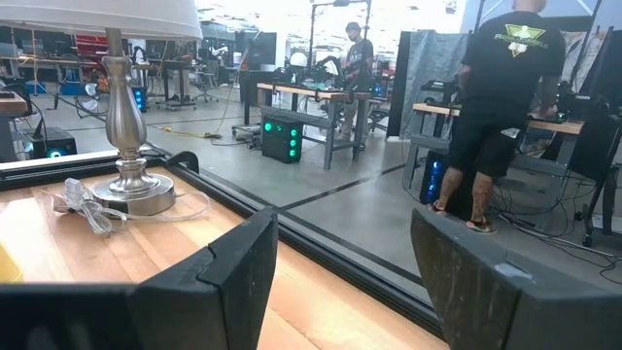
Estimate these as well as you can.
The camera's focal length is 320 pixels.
Please determine whether the point at <191, 102> is closer to the camera than the point at <458, 18>.
no
camera to the point at <585, 248> distance pls
Use a full sentence.
The distance between the lens and the point at <585, 248> is 2.25 m.
Where along the depth axis is the point at <282, 148>, counting from the camera? Use a full sentence.
Seen from the camera, the point at <282, 148> lies at a depth of 3.83 m.
Find the distance between the point at <328, 30> and the camera. Use a full sentence.
Seen from the camera, the point at <328, 30> lies at a depth of 4.21 m.
What's the camera depth reading for the point at <345, 80>? Use a full sentence.
From where the picture was taken, the point at <345, 80> is about 3.62 m away.
What's the camera depth reading for the point at <348, 167>? Use a full sentence.
Relative to the camera, the point at <348, 167> sits at a depth of 3.84 m.
What's the as-the-crow-flies distance from the point at <282, 148> to the point at <328, 30>? Use a full sentence.
A string stretched from the point at <282, 148> to the point at <328, 30> would measure 1.76 m.
